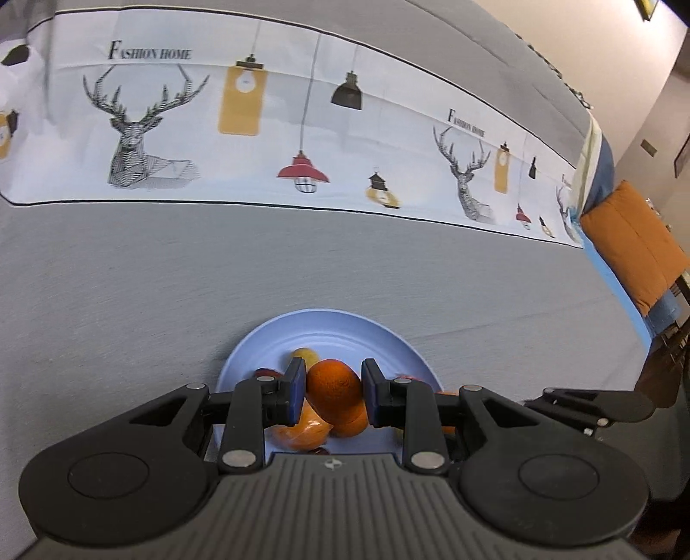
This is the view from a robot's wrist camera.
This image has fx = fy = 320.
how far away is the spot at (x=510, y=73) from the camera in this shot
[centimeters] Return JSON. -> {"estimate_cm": 57}
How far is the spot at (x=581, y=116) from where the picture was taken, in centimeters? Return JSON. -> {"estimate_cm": 77}
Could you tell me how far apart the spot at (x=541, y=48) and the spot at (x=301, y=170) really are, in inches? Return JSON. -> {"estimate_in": 34}
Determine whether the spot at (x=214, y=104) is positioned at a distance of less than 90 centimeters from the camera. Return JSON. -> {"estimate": true}
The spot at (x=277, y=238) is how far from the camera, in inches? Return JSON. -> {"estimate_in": 14}
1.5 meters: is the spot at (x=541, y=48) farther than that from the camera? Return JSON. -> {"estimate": false}
